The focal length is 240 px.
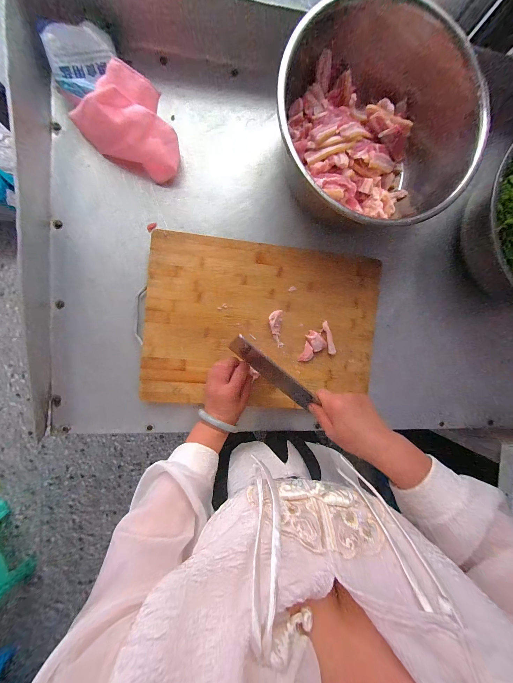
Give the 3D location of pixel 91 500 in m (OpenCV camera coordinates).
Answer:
(-0.805, 0.776, 1.168)

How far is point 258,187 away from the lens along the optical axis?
1.508 feet

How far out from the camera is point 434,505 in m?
0.266

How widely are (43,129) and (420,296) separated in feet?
2.508

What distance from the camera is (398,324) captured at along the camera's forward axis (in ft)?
1.692

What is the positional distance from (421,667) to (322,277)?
0.460 metres

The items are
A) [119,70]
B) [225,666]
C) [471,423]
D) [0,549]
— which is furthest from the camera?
[0,549]

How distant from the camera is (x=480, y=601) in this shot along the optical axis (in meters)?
0.165

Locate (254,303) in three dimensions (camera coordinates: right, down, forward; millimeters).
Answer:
(-4, -72, 448)

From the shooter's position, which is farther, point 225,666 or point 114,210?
point 114,210

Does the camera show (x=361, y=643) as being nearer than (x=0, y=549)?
Yes

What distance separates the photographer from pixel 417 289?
1.674 feet

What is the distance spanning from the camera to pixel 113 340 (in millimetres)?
456

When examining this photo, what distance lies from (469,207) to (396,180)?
15.5 centimetres

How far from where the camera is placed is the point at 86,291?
43.7cm

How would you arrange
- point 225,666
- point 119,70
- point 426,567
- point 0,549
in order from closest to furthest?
point 225,666
point 426,567
point 119,70
point 0,549

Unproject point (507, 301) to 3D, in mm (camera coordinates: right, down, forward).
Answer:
(481, -77, 459)

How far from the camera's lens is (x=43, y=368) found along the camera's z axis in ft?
1.408

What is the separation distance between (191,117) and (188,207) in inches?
6.53

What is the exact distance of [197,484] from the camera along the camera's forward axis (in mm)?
332

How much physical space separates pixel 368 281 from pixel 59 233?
581 mm

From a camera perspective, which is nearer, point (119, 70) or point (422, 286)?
point (119, 70)

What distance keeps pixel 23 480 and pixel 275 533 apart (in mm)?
1542
